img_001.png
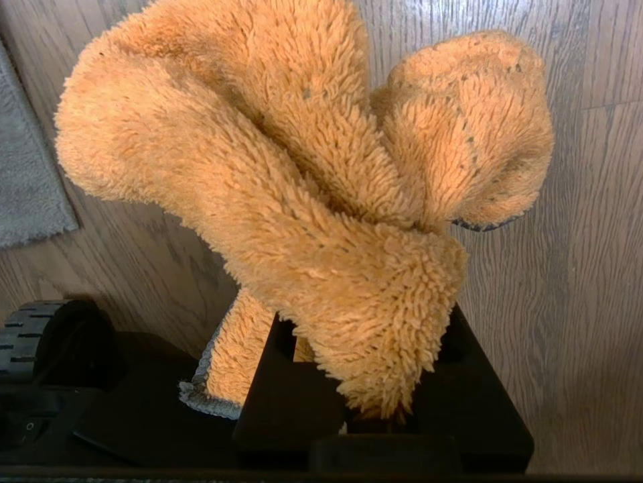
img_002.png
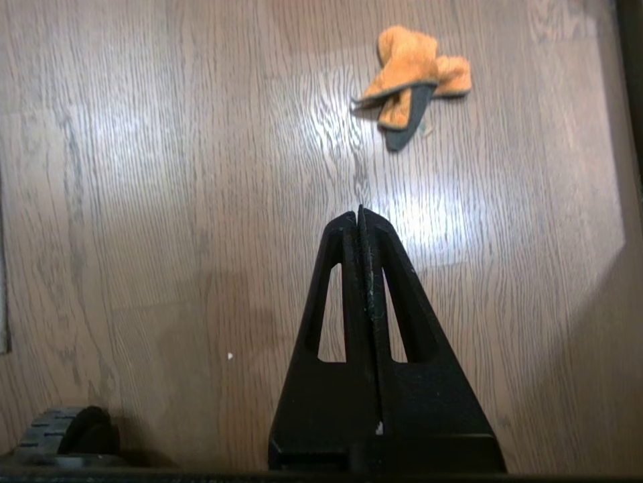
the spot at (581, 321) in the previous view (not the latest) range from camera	51.5 cm.
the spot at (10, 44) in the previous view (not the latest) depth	39.4 cm.
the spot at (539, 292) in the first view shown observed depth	50.0 cm.
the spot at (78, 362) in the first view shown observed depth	46.3 cm.
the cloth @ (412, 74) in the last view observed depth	53.5 cm.
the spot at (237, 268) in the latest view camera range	59.0 cm.
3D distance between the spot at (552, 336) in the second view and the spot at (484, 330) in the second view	9.2 cm.
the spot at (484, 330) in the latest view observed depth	58.4 cm.
